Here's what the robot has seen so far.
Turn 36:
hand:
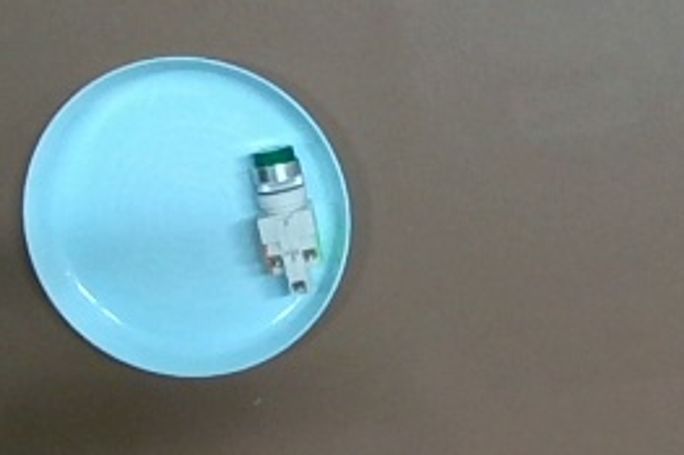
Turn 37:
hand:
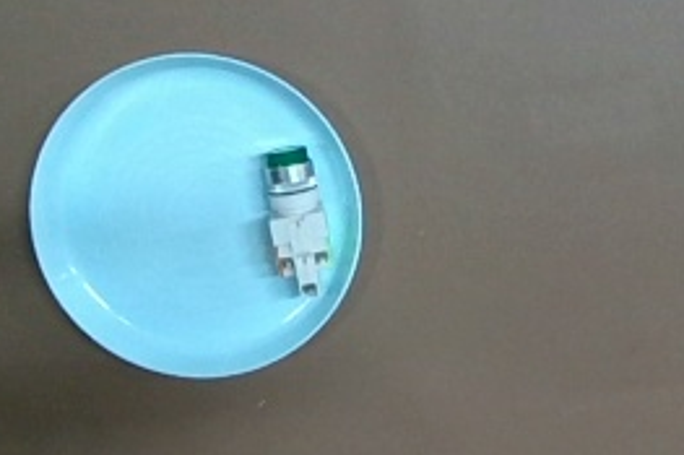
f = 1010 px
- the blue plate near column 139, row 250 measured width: 7.3 in
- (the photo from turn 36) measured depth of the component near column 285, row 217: 21.5 in
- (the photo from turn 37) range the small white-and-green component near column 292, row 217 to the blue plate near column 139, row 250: 3.9 in
